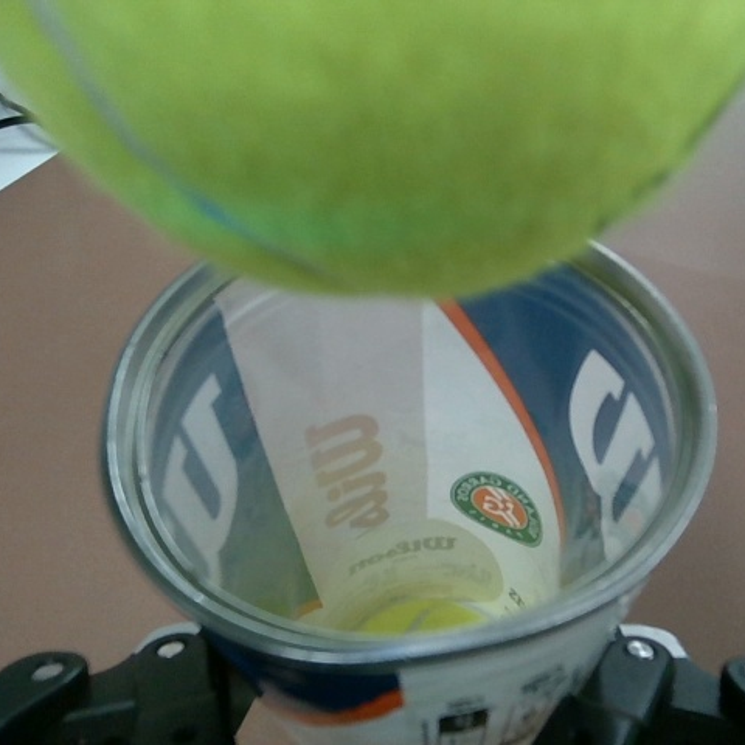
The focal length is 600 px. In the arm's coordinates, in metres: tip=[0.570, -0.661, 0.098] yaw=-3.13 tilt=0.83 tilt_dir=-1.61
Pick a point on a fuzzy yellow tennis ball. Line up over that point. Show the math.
Fuzzy yellow tennis ball: pixel (332, 146)
Spot straight below the gripper: (424, 702)
Error right in the picture ≈ -0.010 m
Error up in the picture ≈ 0.008 m
Picture right, in the arm's axes = (cos(yaw), sin(yaw)) = (cos(-3.13), sin(-3.13)) = (-1.000, -0.012)
Picture up, in the arm's axes = (-sin(yaw), cos(yaw)) = (0.012, -1.000)
Move = error right × picture right + error up × picture up = -0.010 × (-1.000, -0.012) + 0.008 × (0.012, -1.000) = (0.010, -0.008) m
New position = tip + move = (0.570, -0.661) + (0.010, -0.008) = (0.580, -0.669) m
Length of the move = √(0.010² + (-0.008)²) = 0.013 m
Lined up already (within 0.02 m)? 0.013 < 0.02, so yes
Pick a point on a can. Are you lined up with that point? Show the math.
Can: pixel (412, 505)
Spot straight below the gripper: (424, 702)
Error right in the picture ≈ -0.004 m
Error up in the picture ≈ 0.040 m
Picture right, in the arm's axes = (cos(yaw), sin(yaw)) = (cos(-3.13), sin(-3.13)) = (-1.000, -0.012)
Picture up, in the arm's axes = (-sin(yaw), cos(yaw)) = (0.012, -1.000)
Move = error right × picture right + error up × picture up = -0.004 × (-1.000, -0.012) + 0.040 × (0.012, -1.000) = (0.004, -0.040) m
New position = tip + move = (0.570, -0.661) + (0.004, -0.040) = (0.574, -0.701) m
Length of the move = √(0.004² + (-0.040)²) = 0.040 m
Lined up (within 0.02 m)? 0.040 ≥ 0.02, so no
